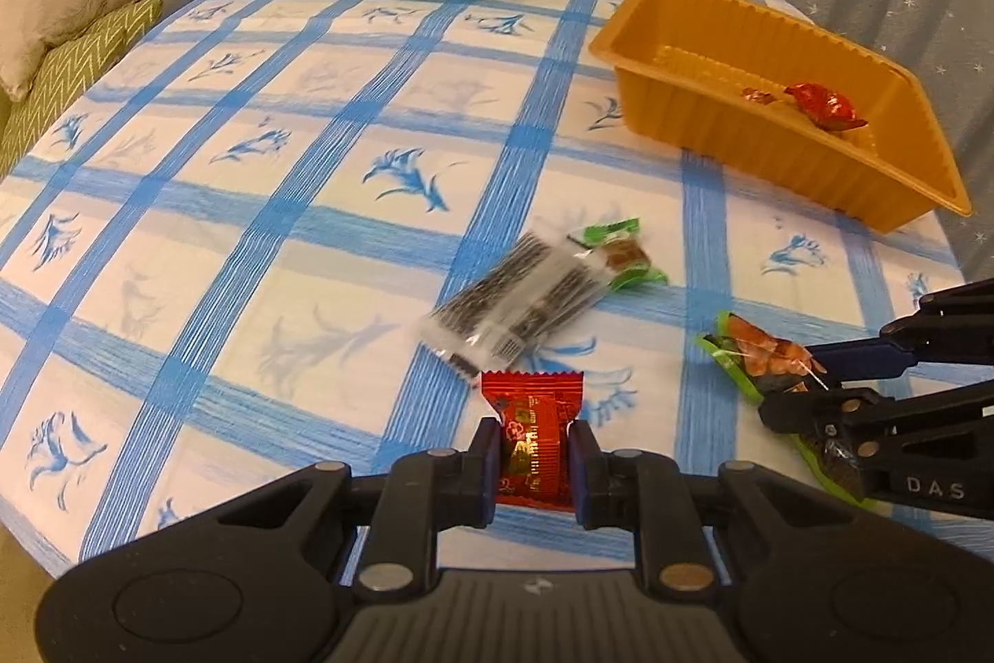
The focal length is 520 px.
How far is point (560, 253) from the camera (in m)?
0.237
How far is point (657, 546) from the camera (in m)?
0.067
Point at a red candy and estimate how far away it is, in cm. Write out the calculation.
Position in the image: (533, 436)
Edge pixels: (530, 507), (532, 373)
Size in pixels = √((532 − 530)² + (507 − 373)²) = 134 px
True size ≈ 4.1 cm
Depth = focal length × true size ÷ size in pixels = 520 × 4.1 ÷ 134 = 15.9 cm
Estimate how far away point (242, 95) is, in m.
0.333
